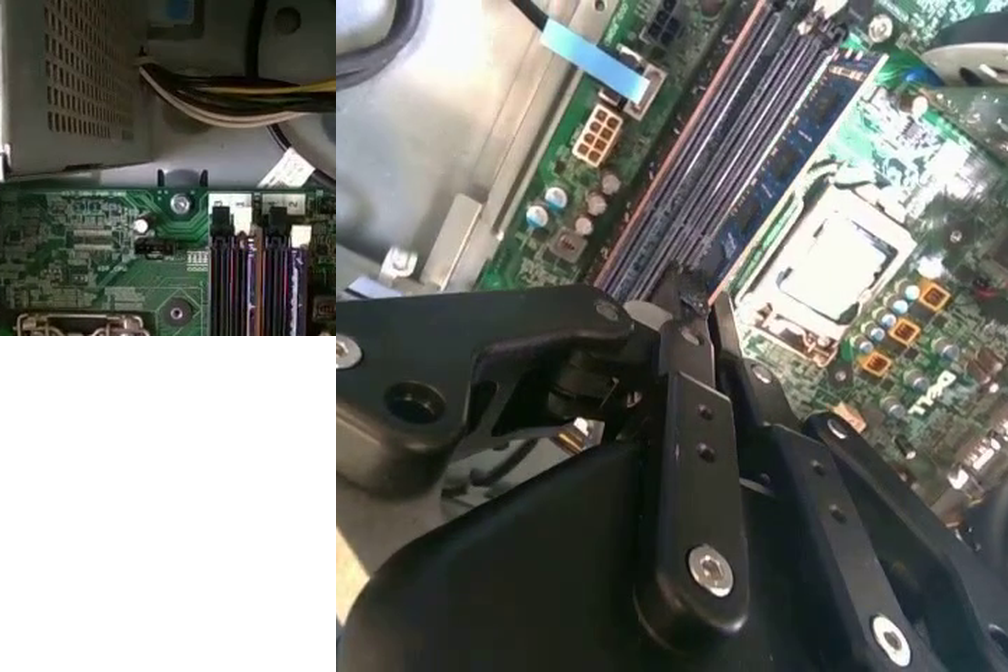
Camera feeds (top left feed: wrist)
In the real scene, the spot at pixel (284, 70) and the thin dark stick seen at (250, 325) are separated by 0.10 m, point to point.
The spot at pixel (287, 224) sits 0.21 m from the camera.
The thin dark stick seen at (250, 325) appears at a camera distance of 0.20 m.
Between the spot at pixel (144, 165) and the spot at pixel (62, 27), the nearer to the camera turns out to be the spot at pixel (62, 27).
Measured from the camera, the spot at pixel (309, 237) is 0.19 m away.
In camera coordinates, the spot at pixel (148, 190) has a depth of 0.22 m.
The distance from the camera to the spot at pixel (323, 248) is 0.21 m.
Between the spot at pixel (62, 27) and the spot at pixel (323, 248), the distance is 0.14 m.
